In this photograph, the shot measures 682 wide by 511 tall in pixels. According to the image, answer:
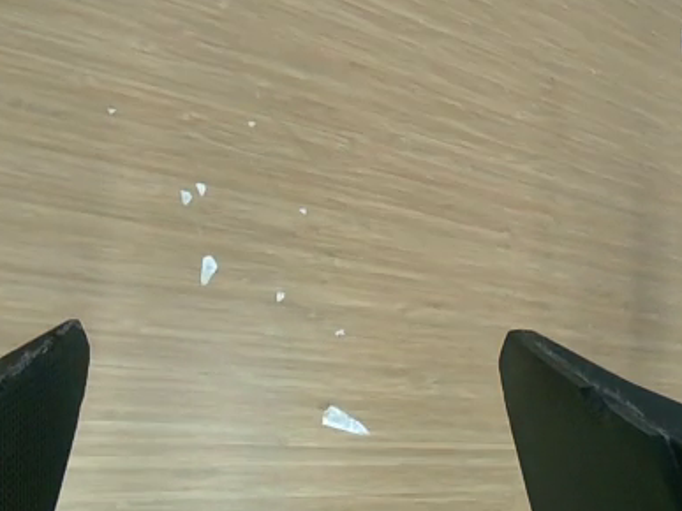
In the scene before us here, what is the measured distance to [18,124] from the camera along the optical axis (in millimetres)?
331

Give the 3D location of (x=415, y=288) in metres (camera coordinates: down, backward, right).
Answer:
(0.021, -0.458, 0.048)

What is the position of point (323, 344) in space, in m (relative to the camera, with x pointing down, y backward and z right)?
(0.053, -0.416, -0.011)

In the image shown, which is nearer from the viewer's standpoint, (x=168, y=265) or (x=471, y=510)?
(x=168, y=265)

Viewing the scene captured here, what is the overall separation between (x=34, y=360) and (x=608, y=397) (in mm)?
92

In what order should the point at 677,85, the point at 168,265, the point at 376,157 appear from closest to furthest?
the point at 168,265
the point at 376,157
the point at 677,85

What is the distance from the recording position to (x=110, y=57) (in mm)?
360

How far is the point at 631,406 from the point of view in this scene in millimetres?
97

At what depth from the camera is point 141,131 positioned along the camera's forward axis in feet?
1.20

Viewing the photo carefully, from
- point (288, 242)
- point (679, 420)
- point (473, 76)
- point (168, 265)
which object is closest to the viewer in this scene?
point (679, 420)

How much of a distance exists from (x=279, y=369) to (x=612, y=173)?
1.141ft

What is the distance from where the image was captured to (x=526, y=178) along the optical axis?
0.53m

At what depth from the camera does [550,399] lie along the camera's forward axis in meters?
0.12

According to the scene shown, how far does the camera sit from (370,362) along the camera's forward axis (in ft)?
1.42

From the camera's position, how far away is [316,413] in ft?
1.34

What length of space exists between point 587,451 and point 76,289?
0.949 ft

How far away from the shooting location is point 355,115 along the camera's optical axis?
0.44 m

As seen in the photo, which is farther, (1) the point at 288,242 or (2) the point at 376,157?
(2) the point at 376,157

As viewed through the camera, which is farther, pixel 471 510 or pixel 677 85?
pixel 677 85

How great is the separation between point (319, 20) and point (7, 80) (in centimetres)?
19.4

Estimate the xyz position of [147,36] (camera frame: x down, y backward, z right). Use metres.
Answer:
(-0.120, -0.372, -0.106)

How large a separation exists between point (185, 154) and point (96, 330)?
0.11 metres

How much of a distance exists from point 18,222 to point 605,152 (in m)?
0.46
